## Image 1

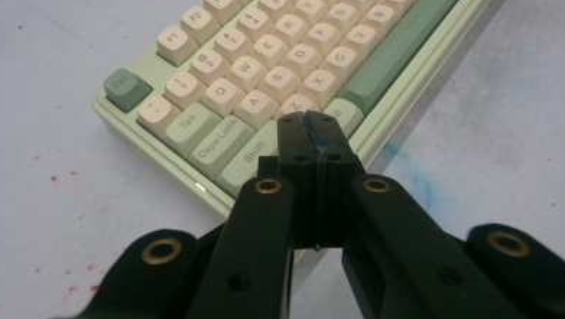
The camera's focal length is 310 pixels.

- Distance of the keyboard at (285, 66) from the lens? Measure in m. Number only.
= 0.167
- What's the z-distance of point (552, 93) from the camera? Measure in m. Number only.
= 0.168
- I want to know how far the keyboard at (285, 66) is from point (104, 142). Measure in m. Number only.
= 0.124
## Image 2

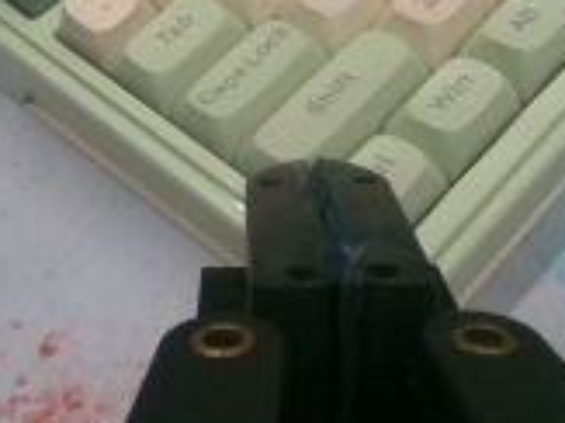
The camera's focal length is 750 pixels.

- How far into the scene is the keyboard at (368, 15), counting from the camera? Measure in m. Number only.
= 0.164
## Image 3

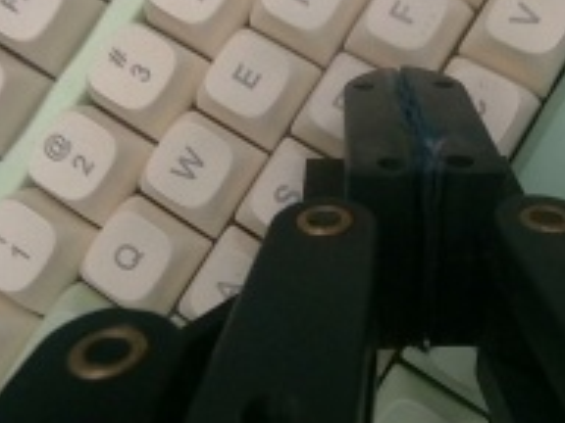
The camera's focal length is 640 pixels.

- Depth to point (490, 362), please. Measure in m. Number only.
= 0.083
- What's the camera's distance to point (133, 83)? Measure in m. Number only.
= 0.117
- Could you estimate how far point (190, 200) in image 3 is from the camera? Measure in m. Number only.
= 0.114
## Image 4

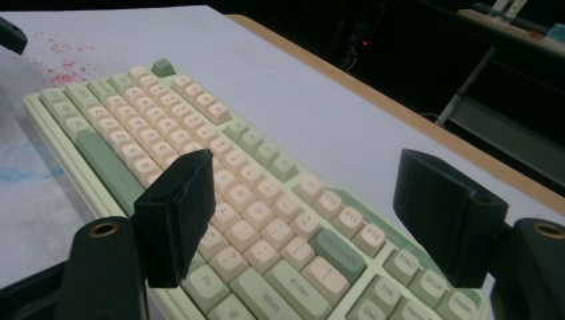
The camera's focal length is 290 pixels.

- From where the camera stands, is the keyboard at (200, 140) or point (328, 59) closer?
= keyboard at (200, 140)
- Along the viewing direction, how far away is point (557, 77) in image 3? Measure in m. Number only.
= 0.105
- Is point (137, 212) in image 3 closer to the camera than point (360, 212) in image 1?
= No.
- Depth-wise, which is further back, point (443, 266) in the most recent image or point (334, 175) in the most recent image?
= point (334, 175) in the most recent image
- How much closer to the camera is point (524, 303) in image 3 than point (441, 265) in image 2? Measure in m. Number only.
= 0.070
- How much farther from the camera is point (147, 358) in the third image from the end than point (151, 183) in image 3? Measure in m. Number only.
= 0.043
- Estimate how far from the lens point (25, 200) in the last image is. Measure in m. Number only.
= 0.199
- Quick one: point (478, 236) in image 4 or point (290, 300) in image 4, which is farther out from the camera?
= point (290, 300) in image 4
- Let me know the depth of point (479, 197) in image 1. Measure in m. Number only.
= 0.149
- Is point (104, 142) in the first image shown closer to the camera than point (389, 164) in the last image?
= Yes.
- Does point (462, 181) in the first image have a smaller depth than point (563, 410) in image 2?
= No.
